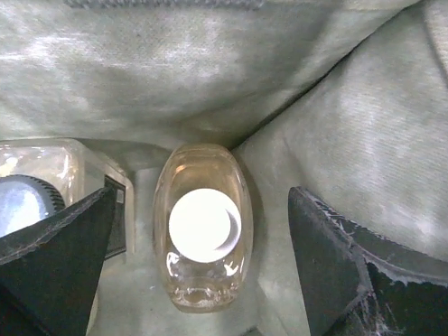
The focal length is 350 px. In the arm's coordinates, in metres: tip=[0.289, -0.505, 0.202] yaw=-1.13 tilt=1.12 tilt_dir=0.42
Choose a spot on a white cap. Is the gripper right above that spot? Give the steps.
White cap: pixel (202, 229)
Spot straight below the gripper: (200, 196)
Offset right in the picture ~ 0.001 m
Offset up in the picture ~ -0.014 m
Picture right, in the arm's axes = (cos(yaw), sin(yaw)) = (cos(-1.13), sin(-1.13)) = (0.427, -0.904)
Picture up, in the arm's axes = (-sin(yaw), cos(yaw)) = (0.904, 0.427)
Move = offset right * picture right + offset up * picture up = 0.001 * (0.427, -0.904) + (-0.014) * (0.904, 0.427) = (-0.012, -0.007) m
Target = tip + move = (0.289, -0.505) + (-0.012, -0.007) = (0.277, -0.512) m
Length of the move = sqrt((-0.012)**2 + (-0.007)**2) = 0.014 m
Lined up (within 0.02 m)? 0.014 < 0.02, so yes
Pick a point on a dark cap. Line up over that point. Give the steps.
Dark cap: pixel (26, 188)
Spot straight below the gripper: (200, 196)
Offset right in the picture ~ -0.072 m
Offset up in the picture ~ 0.002 m
Picture right, in the arm's axes = (cos(yaw), sin(yaw)) = (cos(-1.13), sin(-1.13)) = (0.427, -0.904)
Picture up, in the arm's axes = (-sin(yaw), cos(yaw)) = (0.904, 0.427)
Move = offset right * picture right + offset up * picture up = -0.072 * (0.427, -0.904) + 0.002 * (0.904, 0.427) = (-0.029, 0.066) m
Target = tip + move = (0.289, -0.505) + (-0.029, 0.066) = (0.260, -0.439) m
Length of the move = sqrt((-0.029)**2 + 0.066**2) = 0.072 m
Lined up before the move (within 0.02 m)? 0.072 >= 0.02, so no
